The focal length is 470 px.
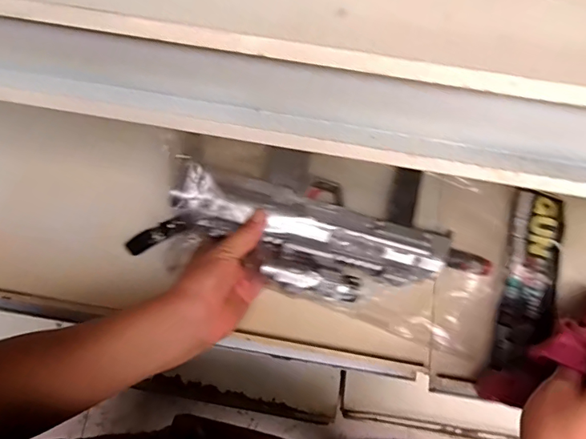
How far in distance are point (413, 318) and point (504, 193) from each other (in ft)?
0.586

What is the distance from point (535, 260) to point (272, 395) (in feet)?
1.527

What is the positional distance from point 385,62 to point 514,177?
69mm

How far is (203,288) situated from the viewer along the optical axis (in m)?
0.396

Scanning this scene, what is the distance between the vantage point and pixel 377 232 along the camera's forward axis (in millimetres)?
477

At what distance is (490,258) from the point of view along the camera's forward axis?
1.675 ft

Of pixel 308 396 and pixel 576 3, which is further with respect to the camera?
pixel 308 396

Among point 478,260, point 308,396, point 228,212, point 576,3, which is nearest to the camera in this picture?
point 576,3

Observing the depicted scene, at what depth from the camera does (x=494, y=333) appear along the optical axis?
19.56 inches

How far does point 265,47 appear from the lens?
0.158 metres

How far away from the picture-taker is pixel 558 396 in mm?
361

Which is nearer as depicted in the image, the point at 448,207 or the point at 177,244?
the point at 177,244

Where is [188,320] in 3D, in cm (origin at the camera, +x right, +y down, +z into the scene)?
(-8.7, 8.4, 38.3)

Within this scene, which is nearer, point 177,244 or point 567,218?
point 177,244

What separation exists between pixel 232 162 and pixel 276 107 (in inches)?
12.58

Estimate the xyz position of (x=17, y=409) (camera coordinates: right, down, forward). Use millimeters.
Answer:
(-211, 146, 338)

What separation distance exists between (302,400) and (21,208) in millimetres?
539

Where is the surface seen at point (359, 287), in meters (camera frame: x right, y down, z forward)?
(0.062, 0.065, 0.457)

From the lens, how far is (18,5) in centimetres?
15.5

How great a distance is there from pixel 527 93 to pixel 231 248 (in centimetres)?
29.7

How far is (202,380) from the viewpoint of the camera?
77.0cm

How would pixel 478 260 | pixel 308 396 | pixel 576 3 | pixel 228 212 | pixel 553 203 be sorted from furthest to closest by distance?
pixel 308 396, pixel 553 203, pixel 478 260, pixel 228 212, pixel 576 3

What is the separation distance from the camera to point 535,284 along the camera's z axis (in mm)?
516
